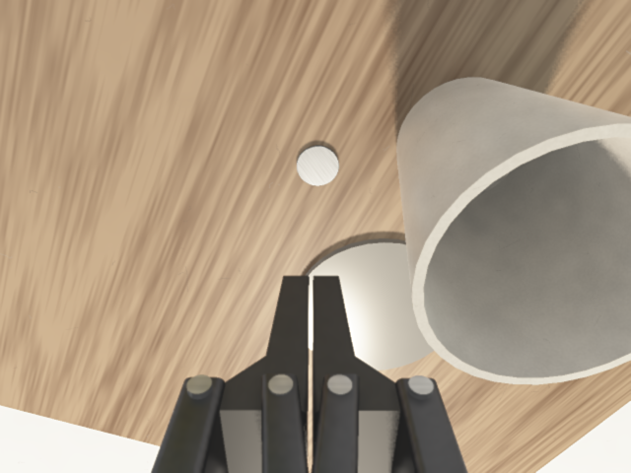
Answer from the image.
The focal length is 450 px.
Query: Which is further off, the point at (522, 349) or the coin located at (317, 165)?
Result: Of the point at (522, 349) and the coin located at (317, 165), the one with the larger depth is the coin located at (317, 165).
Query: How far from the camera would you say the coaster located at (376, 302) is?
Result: The camera is separated from the coaster located at (376, 302) by 24.5 centimeters.
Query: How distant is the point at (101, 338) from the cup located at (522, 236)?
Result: Measured in 3D, the distance from the cup located at (522, 236) to the point at (101, 338) is 23.2 centimeters.
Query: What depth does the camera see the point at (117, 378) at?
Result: The point at (117, 378) is at a depth of 28.0 centimeters.
